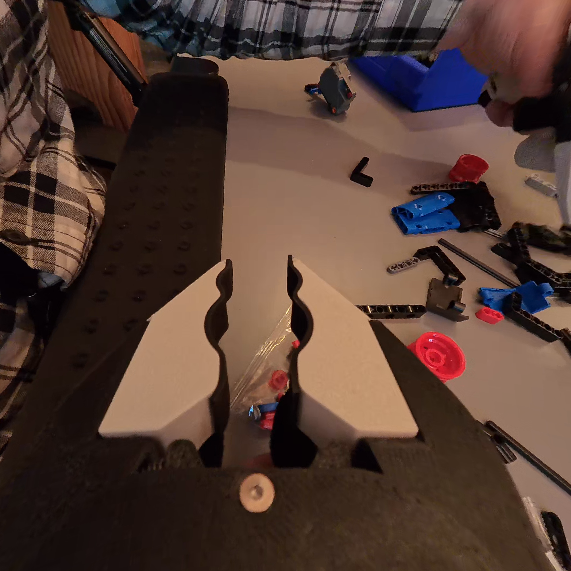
For my depth test, please say which of the red wheel near 439,354 and the spot at 340,265 is the farther object. Return JSON.
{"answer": "spot at 340,265"}
please estimate depth for the wide black studded plate near 160,204
Measure in mm. Return JSON.
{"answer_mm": 231}
What distance separates the spot at 88,258 from the camera in mm? Return JSON.
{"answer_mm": 193}
depth from camera for the spot at 72,246
Measure in mm. Return JSON.
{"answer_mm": 172}
Where along the depth axis is the spot at 506,0, counting from the camera in mm? Return JSON.
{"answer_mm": 248}
What's the distance from my viewpoint to the spot at 359,111 in mm? Return JSON.
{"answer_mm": 417}
